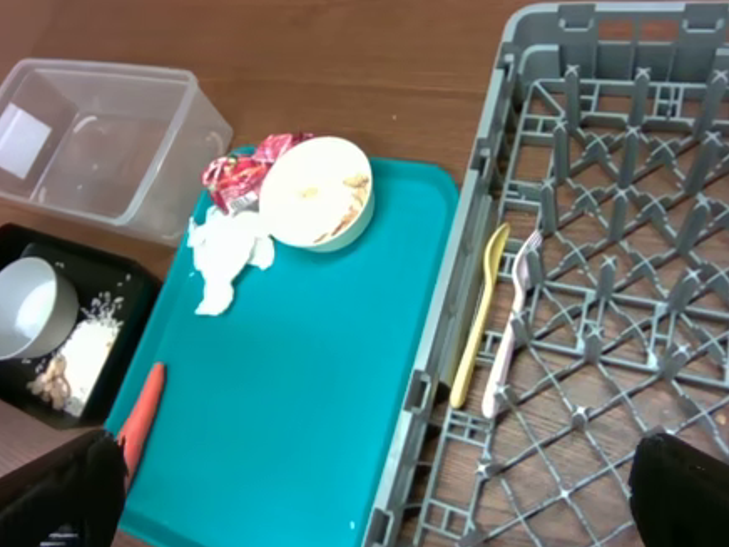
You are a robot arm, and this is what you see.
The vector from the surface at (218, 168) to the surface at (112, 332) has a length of 22 cm.
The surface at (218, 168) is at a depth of 59 cm.
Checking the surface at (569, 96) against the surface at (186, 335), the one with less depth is the surface at (569, 96).
